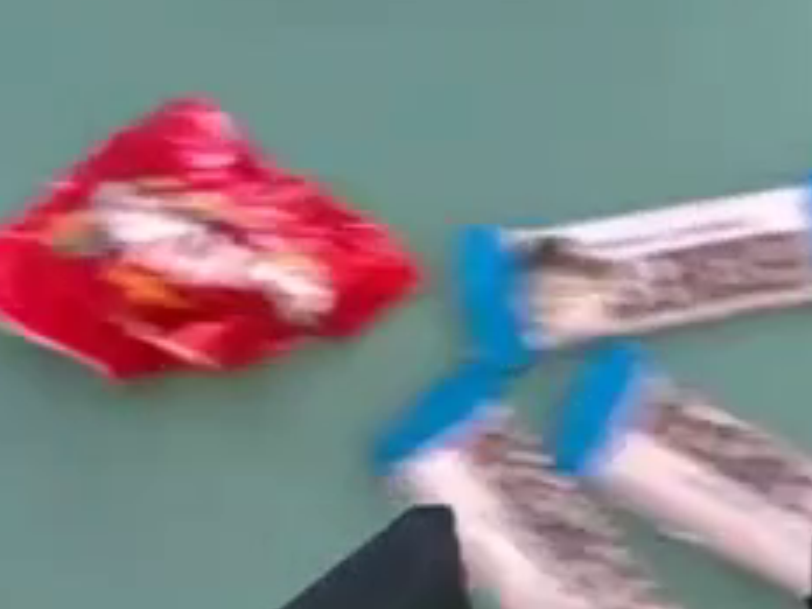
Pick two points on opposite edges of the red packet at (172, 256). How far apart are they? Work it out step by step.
Real span ~ 6.2 cm
Edge pixels: (90, 151), (256, 363)
Apparent span = sqrt((256 - 90)**2 + (363 - 151)**2) = 269 px
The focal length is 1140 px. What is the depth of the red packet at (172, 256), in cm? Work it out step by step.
Depth = focal length * real span / apparent span = 1140 * 6.2 / 269 = 26.3 cm
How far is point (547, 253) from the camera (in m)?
0.26
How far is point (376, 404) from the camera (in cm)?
25.0
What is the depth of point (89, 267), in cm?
24.0
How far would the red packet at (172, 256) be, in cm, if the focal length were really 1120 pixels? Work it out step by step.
Depth = focal length * real span / apparent span = 1120 * 6.2 / 269 = 25.8 cm
